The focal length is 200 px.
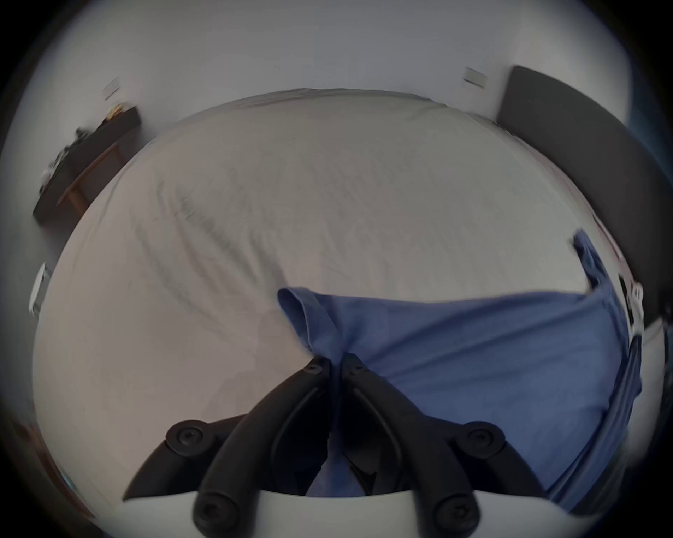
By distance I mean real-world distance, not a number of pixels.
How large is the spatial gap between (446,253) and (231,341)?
19.2 cm

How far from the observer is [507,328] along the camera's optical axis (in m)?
0.130

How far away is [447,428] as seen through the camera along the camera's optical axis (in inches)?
1.87

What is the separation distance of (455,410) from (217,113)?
1038 millimetres

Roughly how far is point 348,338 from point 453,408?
9.3 centimetres

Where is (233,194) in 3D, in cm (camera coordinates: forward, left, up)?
(21.3, 12.5, 9.1)

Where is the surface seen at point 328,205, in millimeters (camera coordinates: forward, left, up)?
(198, 9, 64)

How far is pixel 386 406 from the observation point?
2.30 inches

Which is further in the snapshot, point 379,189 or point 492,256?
point 379,189

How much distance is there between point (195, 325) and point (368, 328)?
0.427 feet

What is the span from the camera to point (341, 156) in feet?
0.866

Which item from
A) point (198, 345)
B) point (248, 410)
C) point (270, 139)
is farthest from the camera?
point (270, 139)

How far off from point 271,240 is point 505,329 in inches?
8.82

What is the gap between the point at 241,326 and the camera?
128 mm

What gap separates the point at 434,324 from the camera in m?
0.134

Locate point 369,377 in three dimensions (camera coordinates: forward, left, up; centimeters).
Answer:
(7.8, -1.4, -4.7)

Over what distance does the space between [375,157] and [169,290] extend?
307mm

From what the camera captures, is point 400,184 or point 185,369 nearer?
point 185,369

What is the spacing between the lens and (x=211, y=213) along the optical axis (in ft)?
0.638

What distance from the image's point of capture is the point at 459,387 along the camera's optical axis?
0.111m

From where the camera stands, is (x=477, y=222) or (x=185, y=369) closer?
(x=185, y=369)

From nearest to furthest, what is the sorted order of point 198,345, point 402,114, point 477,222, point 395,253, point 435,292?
point 198,345 < point 435,292 < point 395,253 < point 477,222 < point 402,114

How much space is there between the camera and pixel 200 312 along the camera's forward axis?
0.432ft
